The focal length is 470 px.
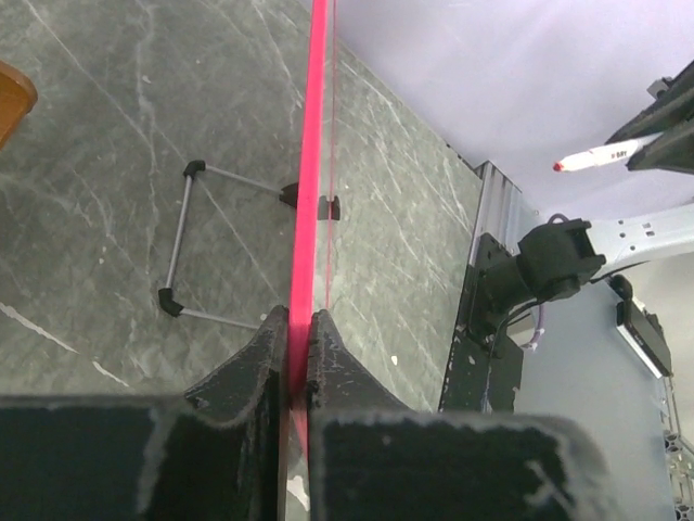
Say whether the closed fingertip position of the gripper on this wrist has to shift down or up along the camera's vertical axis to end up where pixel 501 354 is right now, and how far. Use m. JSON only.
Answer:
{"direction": "down", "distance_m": 0.105}

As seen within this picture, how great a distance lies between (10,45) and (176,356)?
30.2cm

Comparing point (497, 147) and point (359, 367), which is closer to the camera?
point (359, 367)

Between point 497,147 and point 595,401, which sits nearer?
point 595,401

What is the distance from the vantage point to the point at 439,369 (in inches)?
21.53

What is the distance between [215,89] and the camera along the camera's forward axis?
51.2cm

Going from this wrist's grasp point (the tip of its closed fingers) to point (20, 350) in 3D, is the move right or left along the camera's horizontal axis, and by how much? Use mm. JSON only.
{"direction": "left", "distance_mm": 205}

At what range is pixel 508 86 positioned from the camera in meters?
0.75

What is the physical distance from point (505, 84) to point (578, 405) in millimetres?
503

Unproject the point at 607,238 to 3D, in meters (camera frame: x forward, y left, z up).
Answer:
(0.555, -0.302, 0.026)

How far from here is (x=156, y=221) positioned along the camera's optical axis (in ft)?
1.32

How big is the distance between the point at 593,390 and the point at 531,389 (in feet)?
0.57

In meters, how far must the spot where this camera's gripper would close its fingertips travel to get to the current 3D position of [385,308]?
0.39

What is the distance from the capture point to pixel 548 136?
79.2 centimetres

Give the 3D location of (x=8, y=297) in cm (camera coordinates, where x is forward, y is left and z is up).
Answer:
(30.7, 23.3, -2.6)

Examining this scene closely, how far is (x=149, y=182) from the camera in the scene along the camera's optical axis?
1.352ft

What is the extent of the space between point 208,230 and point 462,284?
365 millimetres

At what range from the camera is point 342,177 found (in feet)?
1.91

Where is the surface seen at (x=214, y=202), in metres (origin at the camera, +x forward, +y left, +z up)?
(0.447, 0.129, 0.056)

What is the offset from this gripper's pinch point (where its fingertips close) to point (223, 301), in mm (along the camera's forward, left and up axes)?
(261, 96, -17)

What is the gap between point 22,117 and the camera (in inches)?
13.67

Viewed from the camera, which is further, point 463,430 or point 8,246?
point 8,246

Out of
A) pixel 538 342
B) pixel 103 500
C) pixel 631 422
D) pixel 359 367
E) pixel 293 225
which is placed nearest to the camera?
pixel 103 500

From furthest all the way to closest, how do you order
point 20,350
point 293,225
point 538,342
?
point 538,342, point 293,225, point 20,350

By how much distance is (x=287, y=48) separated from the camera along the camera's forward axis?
0.63 m

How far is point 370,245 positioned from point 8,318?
369 millimetres

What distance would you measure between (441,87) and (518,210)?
256 mm
